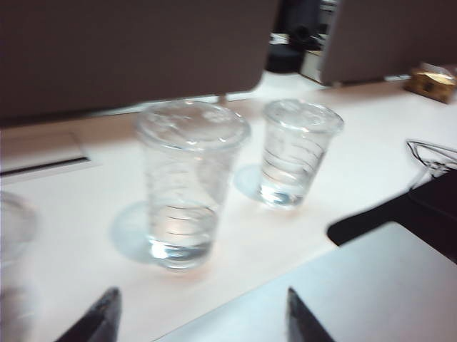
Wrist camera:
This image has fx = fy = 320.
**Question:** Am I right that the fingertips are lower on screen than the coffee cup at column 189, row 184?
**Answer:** yes

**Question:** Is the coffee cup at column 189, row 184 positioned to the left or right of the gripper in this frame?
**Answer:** left

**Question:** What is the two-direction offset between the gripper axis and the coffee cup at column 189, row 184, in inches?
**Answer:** left: 1.1 in, then down: 2.2 in

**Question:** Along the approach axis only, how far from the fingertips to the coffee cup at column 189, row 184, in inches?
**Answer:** 6.2 in

